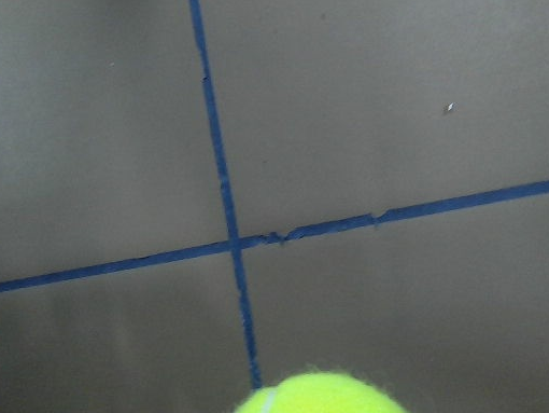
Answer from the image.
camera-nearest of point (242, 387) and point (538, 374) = point (538, 374)
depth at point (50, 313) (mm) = 509
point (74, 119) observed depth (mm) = 522
